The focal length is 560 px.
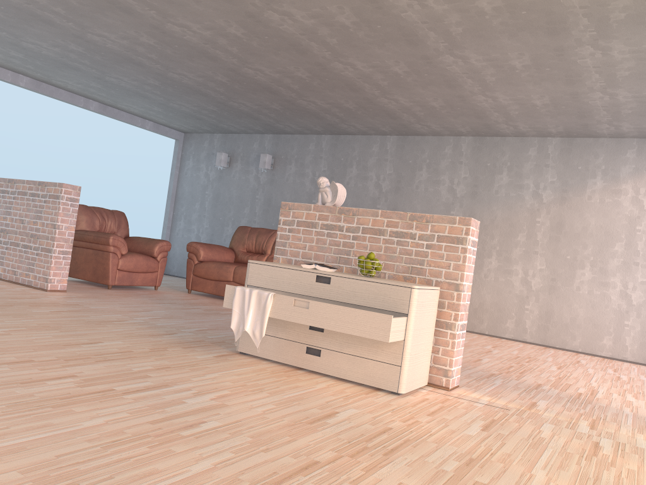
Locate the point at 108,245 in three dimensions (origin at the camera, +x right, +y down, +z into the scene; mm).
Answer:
(-2387, 32, 6217)

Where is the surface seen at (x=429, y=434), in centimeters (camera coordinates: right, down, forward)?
(46, 83, 243)

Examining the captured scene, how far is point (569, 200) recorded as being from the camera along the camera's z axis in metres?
6.53

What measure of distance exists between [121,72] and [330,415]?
17.4ft

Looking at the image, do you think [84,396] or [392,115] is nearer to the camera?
[84,396]

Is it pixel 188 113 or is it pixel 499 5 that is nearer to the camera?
pixel 499 5

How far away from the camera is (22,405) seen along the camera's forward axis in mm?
2091

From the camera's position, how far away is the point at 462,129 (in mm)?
6901

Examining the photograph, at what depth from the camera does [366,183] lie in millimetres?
7867

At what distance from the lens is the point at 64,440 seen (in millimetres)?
1818

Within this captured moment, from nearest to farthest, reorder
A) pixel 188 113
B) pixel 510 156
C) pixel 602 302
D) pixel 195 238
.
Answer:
pixel 602 302 < pixel 510 156 < pixel 188 113 < pixel 195 238

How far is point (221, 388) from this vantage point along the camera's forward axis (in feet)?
8.96

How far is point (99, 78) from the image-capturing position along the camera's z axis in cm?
683

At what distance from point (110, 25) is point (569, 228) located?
5.31 m

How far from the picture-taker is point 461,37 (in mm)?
4210

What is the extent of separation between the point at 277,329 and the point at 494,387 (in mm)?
1481

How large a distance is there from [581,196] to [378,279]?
4229 mm

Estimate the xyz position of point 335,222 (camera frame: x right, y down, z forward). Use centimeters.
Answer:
(9, -14, 387)

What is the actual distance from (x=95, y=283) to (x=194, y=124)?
3.23 metres

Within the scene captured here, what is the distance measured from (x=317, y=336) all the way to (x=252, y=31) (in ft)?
8.91

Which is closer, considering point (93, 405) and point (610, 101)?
point (93, 405)

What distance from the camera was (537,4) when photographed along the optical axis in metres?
3.56

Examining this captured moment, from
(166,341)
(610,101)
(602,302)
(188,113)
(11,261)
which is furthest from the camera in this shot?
(188,113)
